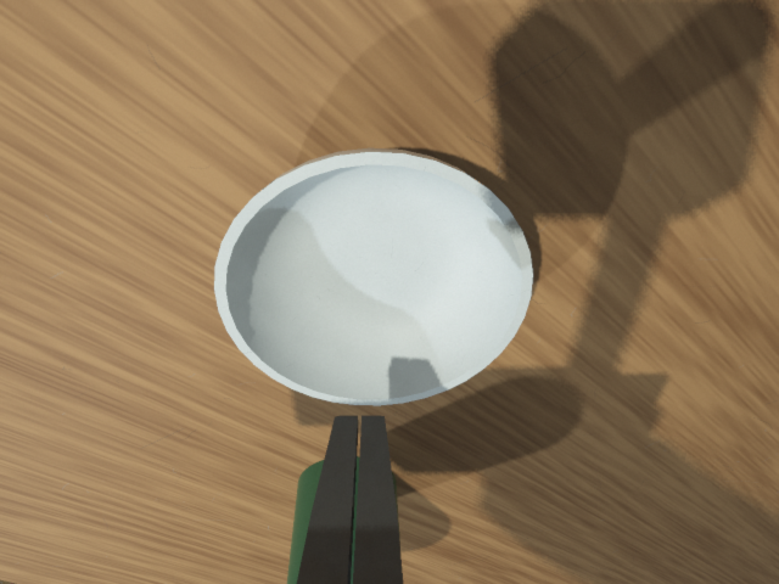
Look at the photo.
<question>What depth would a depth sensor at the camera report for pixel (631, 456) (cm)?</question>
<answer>23.4 cm</answer>
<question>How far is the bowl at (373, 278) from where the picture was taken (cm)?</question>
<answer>15.6 cm</answer>
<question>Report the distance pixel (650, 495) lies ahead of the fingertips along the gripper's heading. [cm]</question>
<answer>6.0 cm</answer>
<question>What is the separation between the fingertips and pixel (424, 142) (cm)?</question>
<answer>7.8 cm</answer>
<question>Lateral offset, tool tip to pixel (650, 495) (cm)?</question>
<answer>right 14.8 cm</answer>
